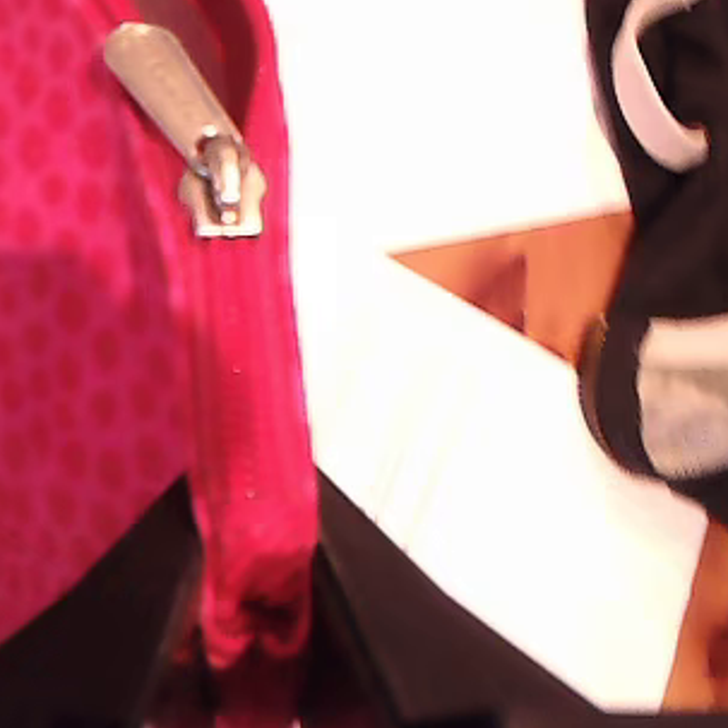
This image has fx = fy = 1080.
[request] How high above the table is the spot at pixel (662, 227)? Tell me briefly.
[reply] Its height is 17 millimeters.
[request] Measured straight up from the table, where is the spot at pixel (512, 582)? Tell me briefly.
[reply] Its height is 0 millimeters.
